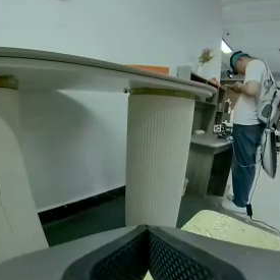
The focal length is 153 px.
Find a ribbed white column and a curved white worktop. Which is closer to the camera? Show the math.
Ribbed white column: pixel (159, 155), depth ≈ 58.2 cm
Curved white worktop: pixel (27, 63), depth ≈ 19.2 cm
Depths: 19.2 < 58.2
Closer: curved white worktop
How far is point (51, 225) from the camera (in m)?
0.758
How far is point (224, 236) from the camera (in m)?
0.267
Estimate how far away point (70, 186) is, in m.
0.841
